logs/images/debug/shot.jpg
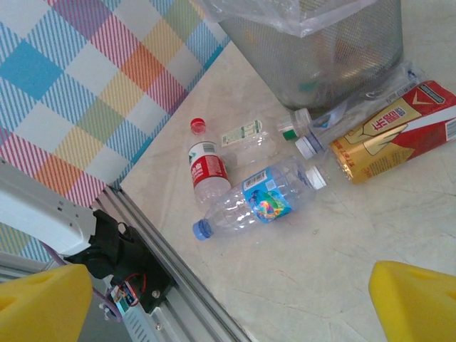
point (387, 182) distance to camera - 35.7 cm
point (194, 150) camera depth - 51.6 cm
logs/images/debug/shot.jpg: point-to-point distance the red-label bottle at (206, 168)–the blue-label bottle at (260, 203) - 13.7 cm
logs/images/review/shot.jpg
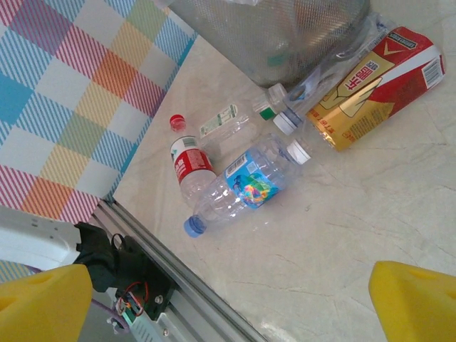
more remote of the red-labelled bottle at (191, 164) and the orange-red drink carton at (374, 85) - the red-labelled bottle
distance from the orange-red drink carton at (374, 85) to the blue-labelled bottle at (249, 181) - 17.5 cm
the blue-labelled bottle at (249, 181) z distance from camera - 35.3 cm
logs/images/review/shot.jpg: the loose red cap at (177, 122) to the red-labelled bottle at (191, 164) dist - 14.9 cm
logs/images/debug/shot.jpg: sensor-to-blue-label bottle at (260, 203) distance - 37.6 cm
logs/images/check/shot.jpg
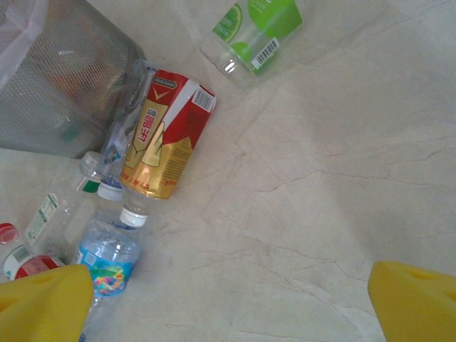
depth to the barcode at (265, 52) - 29.2 cm
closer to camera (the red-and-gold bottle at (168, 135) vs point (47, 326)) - point (47, 326)
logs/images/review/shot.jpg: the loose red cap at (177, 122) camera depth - 56.9 cm
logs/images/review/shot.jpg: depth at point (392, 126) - 32.9 cm
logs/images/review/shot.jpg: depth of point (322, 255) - 32.5 cm
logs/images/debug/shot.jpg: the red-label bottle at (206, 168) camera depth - 47.7 cm
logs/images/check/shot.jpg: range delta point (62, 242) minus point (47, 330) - 36.5 cm
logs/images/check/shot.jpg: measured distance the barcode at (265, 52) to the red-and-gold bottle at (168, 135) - 13.5 cm
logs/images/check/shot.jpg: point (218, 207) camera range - 32.1 cm
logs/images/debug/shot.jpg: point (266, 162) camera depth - 48.9 cm
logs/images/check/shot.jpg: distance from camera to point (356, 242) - 24.8 cm
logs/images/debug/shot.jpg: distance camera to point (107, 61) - 66.7 cm
